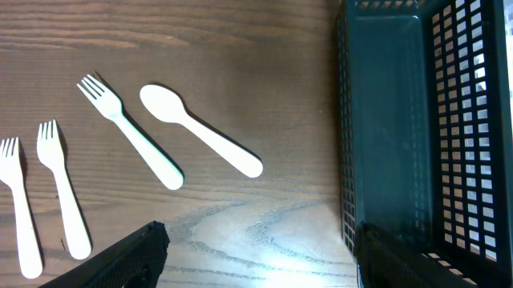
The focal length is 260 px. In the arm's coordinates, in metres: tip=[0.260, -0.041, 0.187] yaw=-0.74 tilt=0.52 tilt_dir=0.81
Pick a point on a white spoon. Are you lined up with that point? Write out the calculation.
White spoon: pixel (163, 103)
Going straight down, the gripper lands at: (255, 184)
Gap right in the picture: about -0.106 m
Gap up in the picture: about 0.092 m
Picture right, in the arm's axes = (cos(yaw), sin(yaw)) = (cos(-0.74), sin(-0.74)) = (0.738, -0.674)
Picture up, in the arm's axes = (-sin(yaw), cos(yaw)) = (0.674, 0.738)
Move = gap right * picture right + gap up * picture up = -0.106 * (0.738, -0.674) + 0.092 * (0.674, 0.738) = (-0.016, 0.139) m
Goal = tip + move = (0.260, -0.041) + (-0.016, 0.139) = (0.244, 0.098) m
Distance to move = sqrt((-0.016)^2 + 0.139^2) = 0.140 m
Lined up (within 0.02 m)? 0.140 >= 0.02, so no
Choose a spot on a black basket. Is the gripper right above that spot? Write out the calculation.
Black basket: pixel (426, 147)
Going straight down, the gripper lands at: (255, 184)
Gap right in the picture: about 0.192 m
Gap up in the picture: about 0.044 m
Picture right, in the arm's axes = (cos(yaw), sin(yaw)) = (cos(-0.74), sin(-0.74)) = (0.738, -0.674)
Picture up, in the arm's axes = (-sin(yaw), cos(yaw)) = (0.674, 0.738)
Move = gap right * picture right + gap up * picture up = 0.192 * (0.738, -0.674) + 0.044 * (0.674, 0.738) = (0.171, -0.097) m
Goal = tip + move = (0.260, -0.041) + (0.171, -0.097) = (0.431, -0.138) m
Distance to move = sqrt(0.171^2 + (-0.097)^2) = 0.197 m
Lined up (within 0.02 m)? 0.197 >= 0.02, so no
